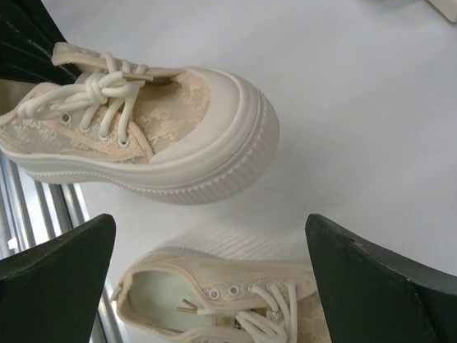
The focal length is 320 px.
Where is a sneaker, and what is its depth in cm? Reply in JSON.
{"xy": [180, 136], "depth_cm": 19.1}
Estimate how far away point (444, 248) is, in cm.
28.6
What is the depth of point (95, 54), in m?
0.22
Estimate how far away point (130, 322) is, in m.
0.26
